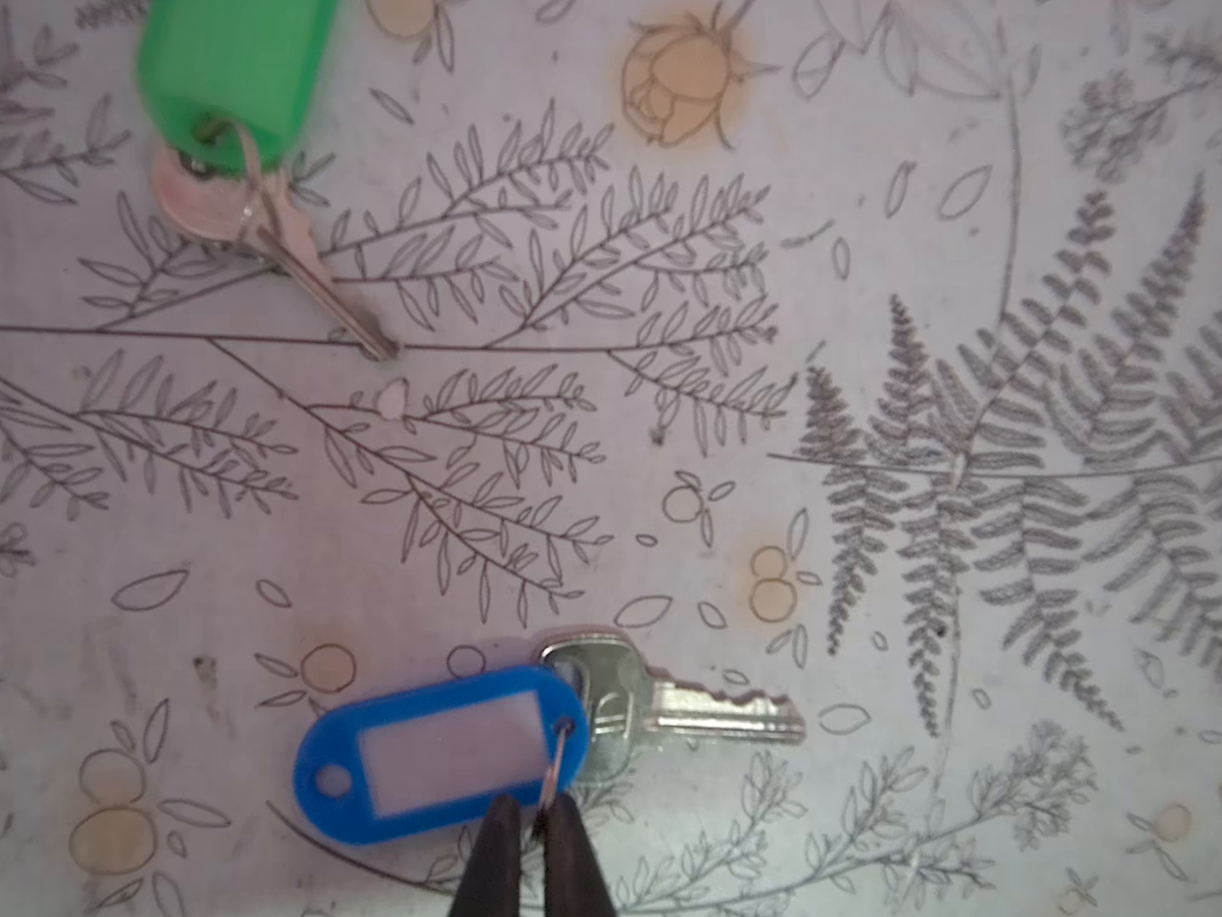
The span of the blue-tagged key at (408,762) from edge to edge is 2.3 cm.
The green plastic-tagged key at (237,29) is at a depth of 8.2 cm.
The camera sees the blue-tagged key at (408,762) at a depth of 9.5 cm.
